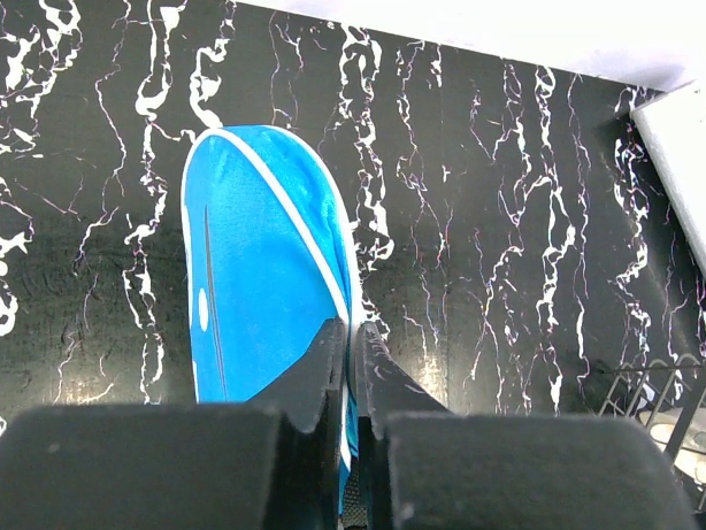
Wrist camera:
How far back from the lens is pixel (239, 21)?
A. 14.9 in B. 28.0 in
A. 14.9 in
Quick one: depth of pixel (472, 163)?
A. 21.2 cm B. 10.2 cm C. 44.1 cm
C. 44.1 cm
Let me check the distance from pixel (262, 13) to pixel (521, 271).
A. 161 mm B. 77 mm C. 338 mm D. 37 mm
C. 338 mm
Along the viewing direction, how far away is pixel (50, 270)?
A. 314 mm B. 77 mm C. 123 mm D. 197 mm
A. 314 mm
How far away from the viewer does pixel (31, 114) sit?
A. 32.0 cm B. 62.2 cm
A. 32.0 cm
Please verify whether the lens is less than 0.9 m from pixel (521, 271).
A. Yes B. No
A. Yes
